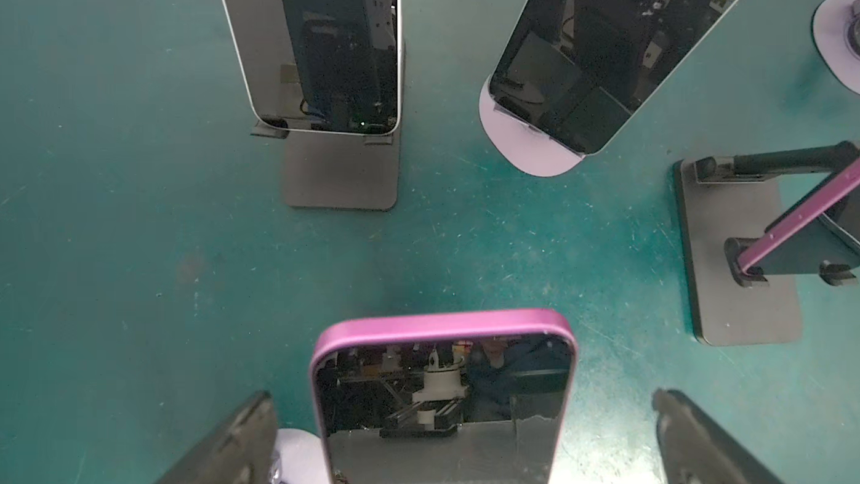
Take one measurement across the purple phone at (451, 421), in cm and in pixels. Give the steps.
True size ≈ 7.1 cm
Opposite edges: (316, 414), (560, 428)
Apparent size = √((560 - 316)² + (428 - 414)²) = 244 px
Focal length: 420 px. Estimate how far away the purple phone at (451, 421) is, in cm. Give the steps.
Depth = focal length × true size / apparent size = 420 × 7.1 / 244 = 12.2 cm
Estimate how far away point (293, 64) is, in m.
0.186
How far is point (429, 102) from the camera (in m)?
0.281
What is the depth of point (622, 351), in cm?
26.1
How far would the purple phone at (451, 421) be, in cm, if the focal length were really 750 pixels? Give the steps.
Depth = focal length × true size / apparent size = 750 × 7.1 / 244 = 21.8 cm
